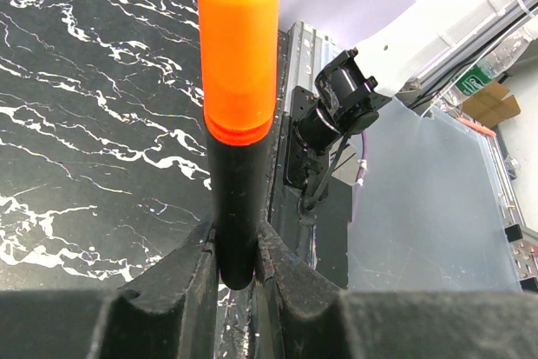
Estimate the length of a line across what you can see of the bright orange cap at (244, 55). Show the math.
Physical size ≈ 1.4 cm
Edge pixels: (201, 55), (276, 55)
Size in the image = 276 - 201 = 75 px
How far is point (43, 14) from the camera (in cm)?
45.8
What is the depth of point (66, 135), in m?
0.39
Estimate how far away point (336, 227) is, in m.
0.51
